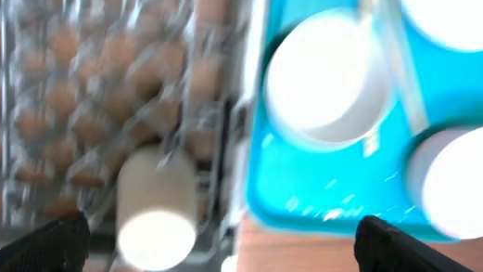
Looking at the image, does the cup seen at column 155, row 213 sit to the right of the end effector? No
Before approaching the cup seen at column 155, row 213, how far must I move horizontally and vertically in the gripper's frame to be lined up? 4.8 cm left, 7.9 cm down
